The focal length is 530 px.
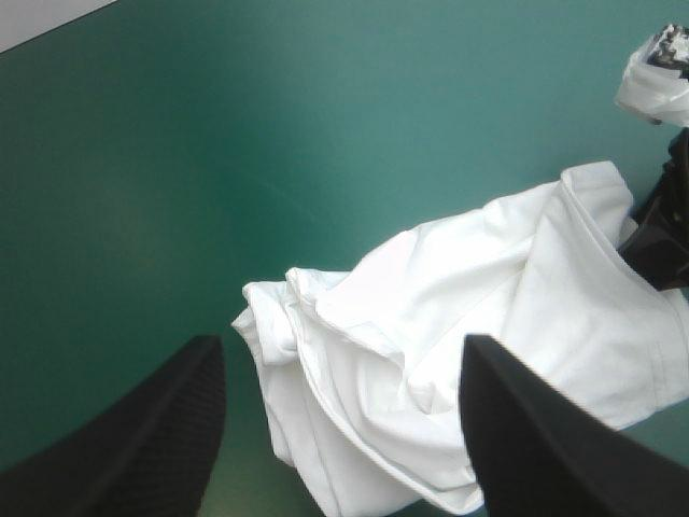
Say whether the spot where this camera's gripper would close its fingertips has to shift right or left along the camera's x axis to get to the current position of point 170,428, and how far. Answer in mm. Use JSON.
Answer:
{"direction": "left", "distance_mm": 29}

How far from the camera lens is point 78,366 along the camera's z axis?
404 millimetres

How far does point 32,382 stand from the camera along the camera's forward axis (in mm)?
404

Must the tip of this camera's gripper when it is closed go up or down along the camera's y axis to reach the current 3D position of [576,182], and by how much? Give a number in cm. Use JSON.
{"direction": "up", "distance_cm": 6.7}

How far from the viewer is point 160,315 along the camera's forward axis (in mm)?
406

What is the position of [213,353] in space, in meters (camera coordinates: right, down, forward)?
(-0.026, 0.025, 0.108)

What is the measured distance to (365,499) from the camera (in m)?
0.354

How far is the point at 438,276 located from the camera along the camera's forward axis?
1.258 ft

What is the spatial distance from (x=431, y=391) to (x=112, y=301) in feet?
0.818

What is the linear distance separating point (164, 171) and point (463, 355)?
0.373 meters

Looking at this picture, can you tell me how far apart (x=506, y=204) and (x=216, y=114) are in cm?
24.3

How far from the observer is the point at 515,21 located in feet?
1.402

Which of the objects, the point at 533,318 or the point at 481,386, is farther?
the point at 533,318

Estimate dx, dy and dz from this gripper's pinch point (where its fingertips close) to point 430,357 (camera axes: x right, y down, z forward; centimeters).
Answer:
(6.1, 5.6, 25.2)

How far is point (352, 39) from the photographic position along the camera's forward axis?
44.4 centimetres

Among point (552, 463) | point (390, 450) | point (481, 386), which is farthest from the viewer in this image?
point (390, 450)

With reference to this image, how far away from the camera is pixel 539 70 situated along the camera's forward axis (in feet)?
1.357

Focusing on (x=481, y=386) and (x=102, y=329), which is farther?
(x=102, y=329)

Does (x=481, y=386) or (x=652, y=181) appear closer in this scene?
(x=481, y=386)

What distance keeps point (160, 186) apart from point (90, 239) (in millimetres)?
69

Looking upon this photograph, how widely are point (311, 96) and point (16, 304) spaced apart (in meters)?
0.286

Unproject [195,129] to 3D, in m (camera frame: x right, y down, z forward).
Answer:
(-0.120, -0.085, 0.443)

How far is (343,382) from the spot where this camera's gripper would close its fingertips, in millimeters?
266

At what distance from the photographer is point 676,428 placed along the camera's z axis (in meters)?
0.340

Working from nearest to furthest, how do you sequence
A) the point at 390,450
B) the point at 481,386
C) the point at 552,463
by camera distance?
the point at 552,463
the point at 481,386
the point at 390,450

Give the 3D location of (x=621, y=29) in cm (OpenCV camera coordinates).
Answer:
(21.6, -15.6, 41.3)

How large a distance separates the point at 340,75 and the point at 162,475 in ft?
1.286
